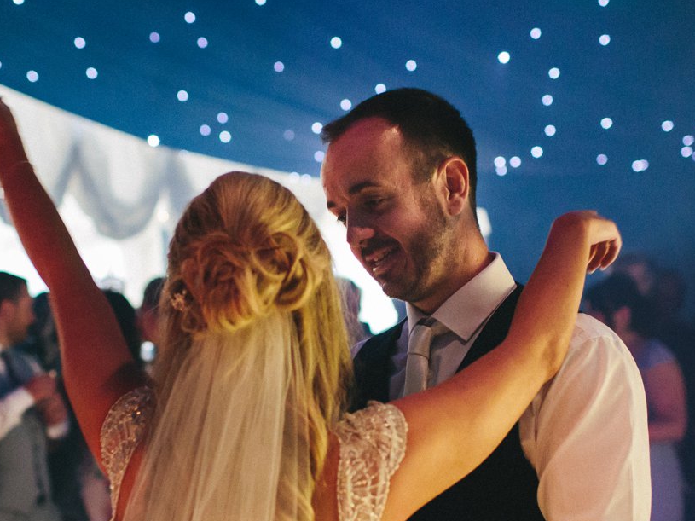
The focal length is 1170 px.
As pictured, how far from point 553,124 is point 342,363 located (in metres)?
4.13

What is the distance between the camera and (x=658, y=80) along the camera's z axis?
4.95 metres

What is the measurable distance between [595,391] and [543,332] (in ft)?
0.37

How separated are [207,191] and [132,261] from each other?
362 centimetres

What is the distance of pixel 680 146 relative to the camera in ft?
16.9

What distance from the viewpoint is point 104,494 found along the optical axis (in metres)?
4.14

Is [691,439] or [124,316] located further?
[691,439]

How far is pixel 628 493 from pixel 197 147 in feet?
12.2

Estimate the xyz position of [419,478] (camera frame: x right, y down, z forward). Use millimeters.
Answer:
(83, 250, 1328)

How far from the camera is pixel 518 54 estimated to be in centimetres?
494

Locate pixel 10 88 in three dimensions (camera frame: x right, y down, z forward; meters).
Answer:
(-1.26, -0.64, 4.35)

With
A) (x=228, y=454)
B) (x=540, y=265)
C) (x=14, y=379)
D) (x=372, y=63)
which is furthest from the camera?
(x=372, y=63)

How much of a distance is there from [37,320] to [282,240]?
3.11 m

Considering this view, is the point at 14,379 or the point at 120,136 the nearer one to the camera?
the point at 14,379

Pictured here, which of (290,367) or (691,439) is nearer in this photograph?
(290,367)

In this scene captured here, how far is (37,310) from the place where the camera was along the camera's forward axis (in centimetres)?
420

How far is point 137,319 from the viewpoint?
426 cm

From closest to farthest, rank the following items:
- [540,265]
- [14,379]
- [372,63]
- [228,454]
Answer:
[228,454]
[540,265]
[14,379]
[372,63]

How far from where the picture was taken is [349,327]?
1673mm

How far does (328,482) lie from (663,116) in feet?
13.5

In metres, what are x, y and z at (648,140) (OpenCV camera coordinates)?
(1.32, -0.52, 5.23)

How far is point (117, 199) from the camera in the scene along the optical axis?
4805 mm

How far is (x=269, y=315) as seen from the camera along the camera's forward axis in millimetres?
1320
